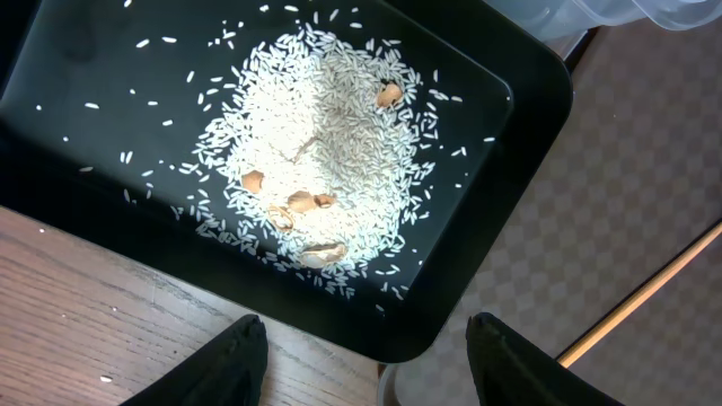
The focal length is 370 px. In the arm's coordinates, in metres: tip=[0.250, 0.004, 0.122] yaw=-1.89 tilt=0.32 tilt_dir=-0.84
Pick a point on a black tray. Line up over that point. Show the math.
Black tray: pixel (71, 67)
Where the gripper would land: (328, 223)
Error right in the image ≈ -0.132 m
Error up in the image ≈ 0.086 m
Image right, in the arm's axes = (cos(yaw), sin(yaw)) = (cos(-1.89), sin(-1.89)) = (-0.314, -0.949)
Image up, in the arm's axes = (-sin(yaw), cos(yaw)) = (0.949, -0.314)
Move = error right × image right + error up × image up = -0.132 × (-0.314, -0.949) + 0.086 × (0.949, -0.314) = (0.123, 0.098) m
Target = tip + move = (0.250, 0.004) + (0.123, 0.098) = (0.373, 0.102) m
Length of the move = √(0.123² + 0.098²) = 0.157 m
Lined up already (within 0.02 m)? 0.157 ≥ 0.02, so no
